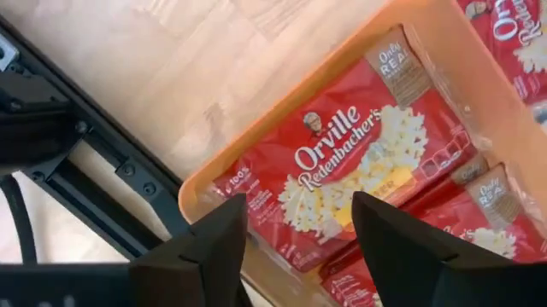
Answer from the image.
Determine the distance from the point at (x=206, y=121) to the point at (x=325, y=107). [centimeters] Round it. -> ~9 centimeters
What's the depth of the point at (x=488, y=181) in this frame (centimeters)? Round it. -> ~19 centimeters
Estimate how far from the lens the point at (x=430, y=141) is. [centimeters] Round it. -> ~19 centimeters
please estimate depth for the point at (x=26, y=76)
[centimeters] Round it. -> ~16 centimeters
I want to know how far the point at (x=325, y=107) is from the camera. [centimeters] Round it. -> ~19 centimeters
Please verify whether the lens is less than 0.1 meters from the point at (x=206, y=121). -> no
